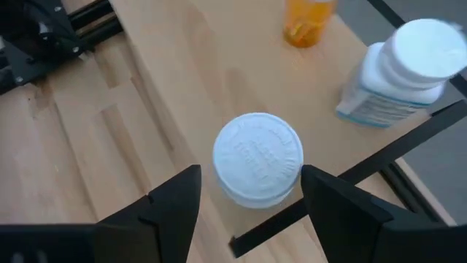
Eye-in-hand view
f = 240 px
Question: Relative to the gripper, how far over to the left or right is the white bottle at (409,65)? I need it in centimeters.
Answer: Right: 9.0 cm

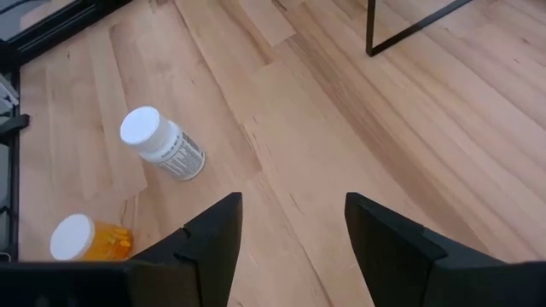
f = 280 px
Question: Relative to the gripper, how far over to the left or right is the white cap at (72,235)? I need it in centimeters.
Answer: Left: 20.3 cm

